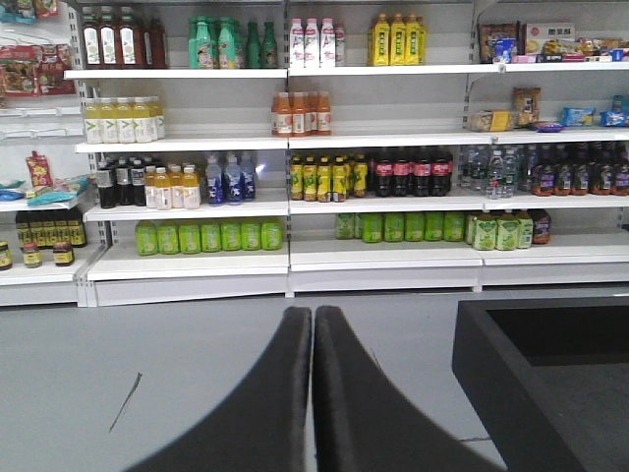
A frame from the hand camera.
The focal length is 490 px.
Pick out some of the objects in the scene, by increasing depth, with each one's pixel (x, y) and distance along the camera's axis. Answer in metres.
- black box: [547, 380], 0.568 m
- yellow bottle: [397, 28], 2.063 m
- yellow bottle: [381, 30], 2.069 m
- yellow bottle: [413, 27], 2.071 m
- white shelf: [215, 141], 2.152 m
- green bottle: [254, 46], 2.222 m
- orange juice bottle: [323, 110], 2.233 m
- small glass jar: [31, 256], 2.237 m
- small glass jar: [63, 252], 2.248 m
- green bottle: [269, 58], 2.252 m
- dark soda bottle: [422, 163], 2.289 m
- white shelf: [121, 262], 2.305 m
- white shelf: [268, 202], 2.307 m
- green bottle: [145, 232], 2.317 m
- red snack bag: [38, 165], 2.367 m
- white shelf: [308, 253], 2.368 m
- white shelf: [596, 247], 2.418 m

